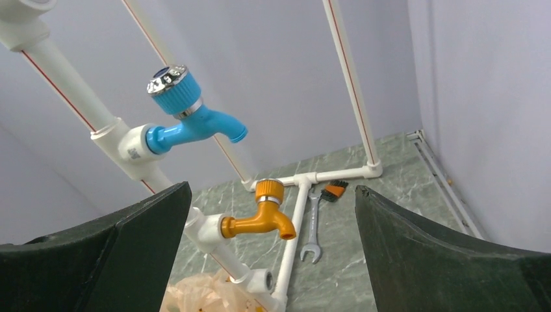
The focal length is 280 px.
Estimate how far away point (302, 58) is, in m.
0.717
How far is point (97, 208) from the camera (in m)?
1.089
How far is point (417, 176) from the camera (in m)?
0.689
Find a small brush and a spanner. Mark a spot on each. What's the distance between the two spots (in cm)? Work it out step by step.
Small brush: at (334, 190), depth ≈ 74.4 cm
Spanner: at (312, 228), depth ≈ 68.2 cm
Difference across the image ≈ 10.8 cm
Depth difference = 74.4 - 68.2 = 6.2 cm
Total distance = √(difference across the image² + depth difference²) = √(10.8² + 6.2²) = 12.5 cm
